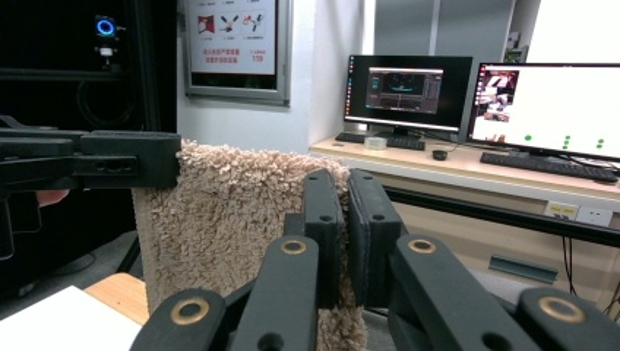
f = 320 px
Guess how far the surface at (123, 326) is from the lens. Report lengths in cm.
56cm
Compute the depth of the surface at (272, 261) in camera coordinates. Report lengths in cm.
6cm
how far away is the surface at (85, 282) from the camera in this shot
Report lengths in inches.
62in
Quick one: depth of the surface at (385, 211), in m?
0.08m
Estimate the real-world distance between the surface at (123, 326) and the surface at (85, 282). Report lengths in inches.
52in
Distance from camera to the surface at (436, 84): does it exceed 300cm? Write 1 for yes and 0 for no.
0
